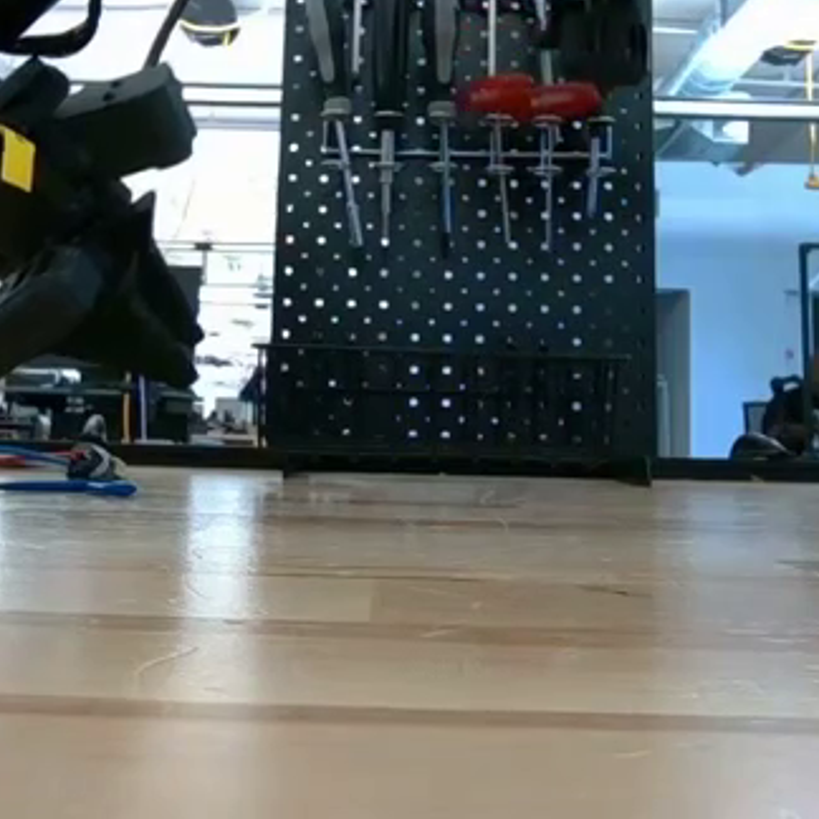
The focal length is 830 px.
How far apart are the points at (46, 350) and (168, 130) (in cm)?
10.2
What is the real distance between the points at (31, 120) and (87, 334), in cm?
9.2
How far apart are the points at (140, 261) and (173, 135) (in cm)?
9.4
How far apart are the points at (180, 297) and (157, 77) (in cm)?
11.8
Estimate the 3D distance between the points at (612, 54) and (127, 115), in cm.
30.4
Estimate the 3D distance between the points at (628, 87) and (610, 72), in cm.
2.4
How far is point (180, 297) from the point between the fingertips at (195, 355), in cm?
3.1
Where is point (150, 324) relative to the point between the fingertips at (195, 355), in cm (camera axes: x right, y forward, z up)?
-0.9, -5.0, 1.3
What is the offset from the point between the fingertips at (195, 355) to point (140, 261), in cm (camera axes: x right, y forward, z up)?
-2.6, -0.6, 4.7
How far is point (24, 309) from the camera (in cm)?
29.3
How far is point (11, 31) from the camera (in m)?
0.324
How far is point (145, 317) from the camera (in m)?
0.367
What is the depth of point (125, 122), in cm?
33.0
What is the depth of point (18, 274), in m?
0.296
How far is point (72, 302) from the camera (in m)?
0.295
